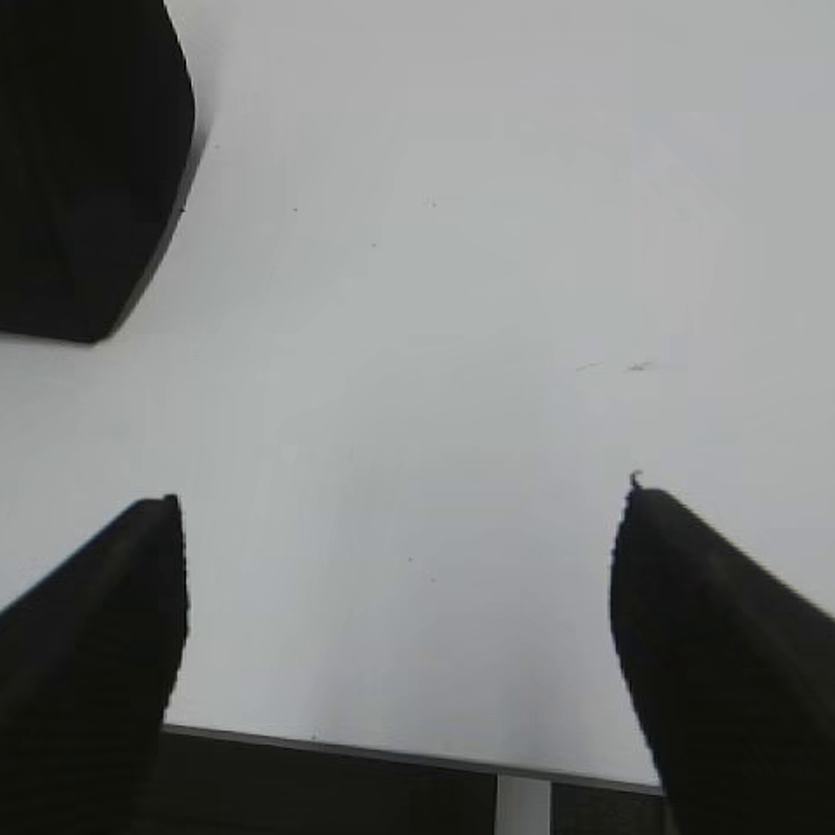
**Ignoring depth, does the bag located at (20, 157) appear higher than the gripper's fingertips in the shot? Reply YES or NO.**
YES.

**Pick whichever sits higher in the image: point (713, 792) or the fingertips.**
The fingertips are higher in the image.

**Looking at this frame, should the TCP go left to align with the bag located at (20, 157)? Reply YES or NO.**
YES

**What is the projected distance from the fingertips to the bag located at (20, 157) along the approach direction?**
Roughly 21 centimeters ahead of the tips.

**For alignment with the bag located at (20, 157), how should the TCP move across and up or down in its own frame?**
It's 13 centimeters left and 2 centimeters up.

